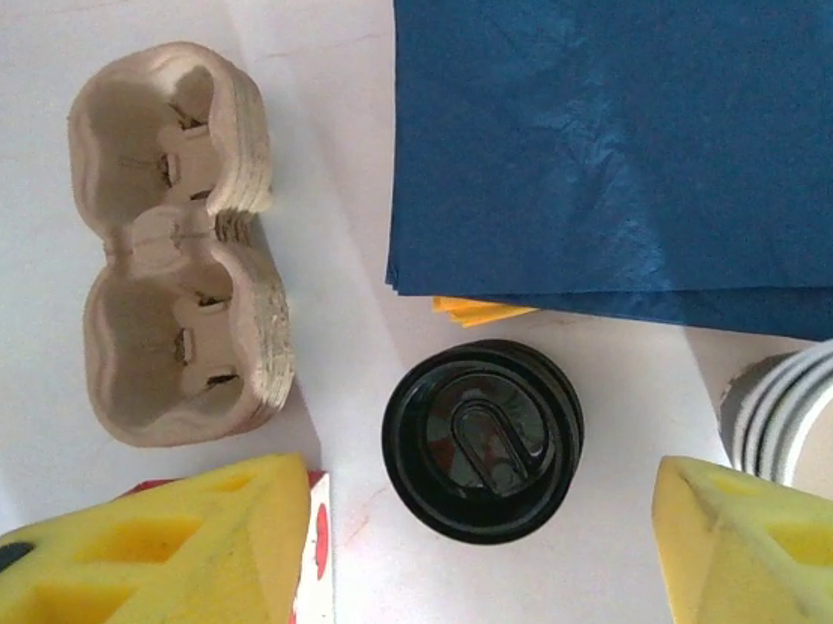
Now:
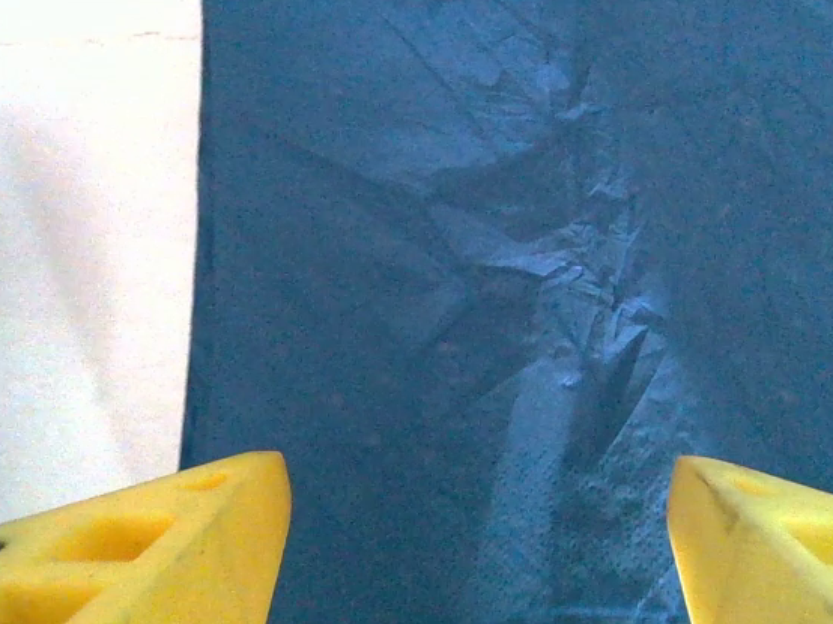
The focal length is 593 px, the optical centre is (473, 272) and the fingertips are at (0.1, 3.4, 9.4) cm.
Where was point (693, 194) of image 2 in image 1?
[642, 79]
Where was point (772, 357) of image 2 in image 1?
[689, 163]
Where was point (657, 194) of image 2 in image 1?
[621, 80]
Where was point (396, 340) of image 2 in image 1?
[487, 164]
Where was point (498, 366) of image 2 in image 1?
[536, 173]
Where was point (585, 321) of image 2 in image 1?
[580, 149]
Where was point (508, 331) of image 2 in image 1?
[541, 156]
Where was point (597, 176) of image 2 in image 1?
[588, 75]
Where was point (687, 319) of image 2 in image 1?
[637, 145]
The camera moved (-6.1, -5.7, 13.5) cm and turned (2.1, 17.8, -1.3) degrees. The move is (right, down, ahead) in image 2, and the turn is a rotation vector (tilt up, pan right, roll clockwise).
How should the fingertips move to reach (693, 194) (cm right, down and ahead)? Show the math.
In image 1: (642, 79)
Lens distortion: small
Without the rotation = (642, 79) rotated by (-2.1, -17.8, 1.3) degrees = (456, 111)
Parallax in x = 456 - 693 = -237 px
Pixels from centre = 456 - 473 = -17 px
Depth = (focal length * move right - pixels from centre * move ahead) / parallax = (593 * (-6.1) - (-17) * 13.5) / (-237) = (-3617.3 - (-229.5)) / (-237) = -3387.8 / (-237) = 14.3 cm
Right of the camera = (x - centre x) * depth / focal length = (693 - 473) * 14.3 / 593 = 5.3 cm
Down from the camera = (y - centre y) * depth / focal length = (194 - 272) * 14.3 / 593 = -1.9 cm
Offset = (right, down, depth) - fingertips = (5.3, -1.9, 14.3) - (0.1, 3.4, 9.4) = (5.2, -5.3, 4.9) cm
Would closing now pinch that exact spot? no
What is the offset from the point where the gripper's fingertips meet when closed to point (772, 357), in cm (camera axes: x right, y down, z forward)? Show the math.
In image 1: (689, 163)
Lens distortion: small
Without the rotation = (689, 163) rotated by (-2.1, -17.8, 1.3) degrees = (497, 194)
Parallax in x = 497 - 772 = -275 px
Pixels from centre = 497 - 473 = 24 px
Depth = (focal length * move right - pixels from centre * move ahead) / parallax = (593 * (-6.1) - 24 * 13.5) / (-275) = (-3617.3 - 324) / (-275) = -3941.3 / (-275) = 14.3 cm
Right of the camera = (x - centre x) * depth / focal length = (772 - 473) * 14.3 / 593 = 7.2 cm
Down from the camera = (y - centre y) * depth / focal length = (357 - 272) * 14.3 / 593 = 2.0 cm
Offset = (right, down, depth) - fingertips = (7.2, 2.0, 14.3) - (0.1, 3.4, 9.4) = (7.1, -1.4, 4.9) cm
Would closing now pinch that exact spot? no
